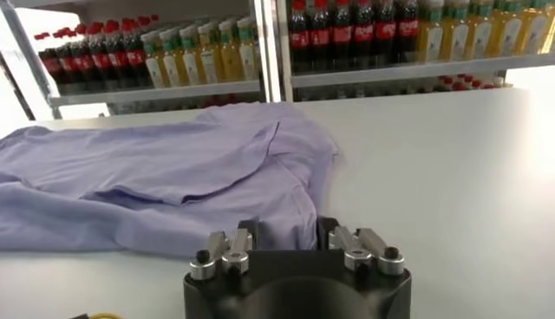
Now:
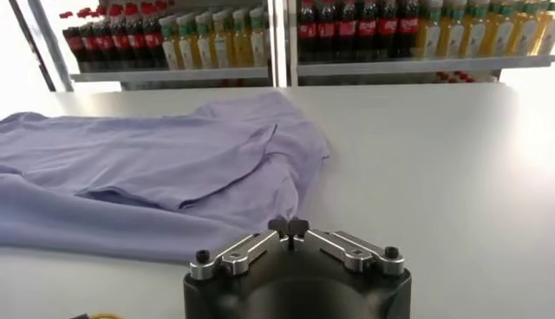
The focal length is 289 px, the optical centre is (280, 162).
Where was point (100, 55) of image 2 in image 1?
[79, 77]
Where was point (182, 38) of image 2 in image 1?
[166, 54]
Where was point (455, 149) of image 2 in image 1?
[501, 179]
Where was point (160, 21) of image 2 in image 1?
[143, 37]
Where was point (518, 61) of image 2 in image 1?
[526, 60]
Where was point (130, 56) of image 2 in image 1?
[112, 76]
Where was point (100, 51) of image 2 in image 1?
[79, 72]
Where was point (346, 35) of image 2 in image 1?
[341, 41]
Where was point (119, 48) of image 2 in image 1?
[100, 68]
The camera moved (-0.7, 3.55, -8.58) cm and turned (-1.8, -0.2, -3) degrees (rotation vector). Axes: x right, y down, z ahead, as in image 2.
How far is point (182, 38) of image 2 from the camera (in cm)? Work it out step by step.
Match in image 1: (166, 54)
Lens distortion: small
Without the rotation = (166, 54) rotated by (1.8, 0.2, 3) degrees = (172, 38)
Shift in x = 172 − 182 = -10 px
Pixels from centre = 172 − 280 = -108 px
Depth = (focal length × move right − pixels from centre × move ahead) / shift = (289 × (-0.7) − (-108) × (-8.58)) / (-10) = (-202.3 − 926.64) / (-10) = -1128.94 / (-10) = 112.9 cm
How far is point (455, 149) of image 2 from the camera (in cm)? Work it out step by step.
Match in image 1: (501, 179)
Lens distortion: small
Without the rotation = (501, 179) rotated by (1.8, 0.2, 3) degrees = (501, 182)
Shift in x = 501 − 455 = 46 px
Pixels from centre = 501 − 280 = 221 px
Depth = (focal length × move right − pixels from centre × move ahead) / shift = (289 × (-0.7) − 221 × (-8.58)) / 46 = (-202.3 − (-1896.18)) / 46 = 1693.88 / 46 = 36.8 cm
